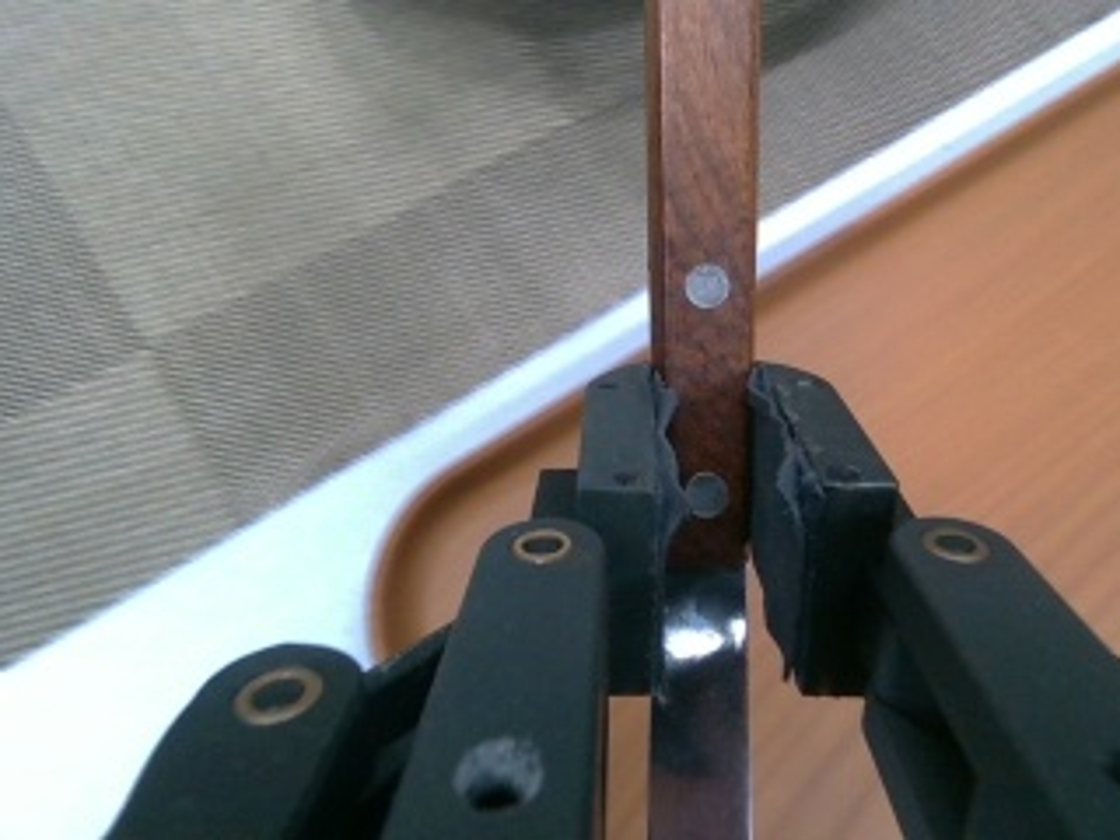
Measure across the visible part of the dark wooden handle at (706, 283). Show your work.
Actual span ≈ 1.3 cm
Opposite edges: (652, 283), (754, 283)
Span in the image = 754 − 652 = 102 px
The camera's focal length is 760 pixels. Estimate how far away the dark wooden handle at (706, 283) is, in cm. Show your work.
Distance = focal length × actual span ÷ span in the image = 760 × 1.3 ÷ 102 = 9.7 cm
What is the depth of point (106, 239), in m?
0.187
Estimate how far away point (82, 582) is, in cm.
16.6
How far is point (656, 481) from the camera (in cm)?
7.9
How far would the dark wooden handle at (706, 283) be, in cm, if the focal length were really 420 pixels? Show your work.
Distance = focal length × actual span ÷ span in the image = 420 × 1.3 ÷ 102 = 5.4 cm
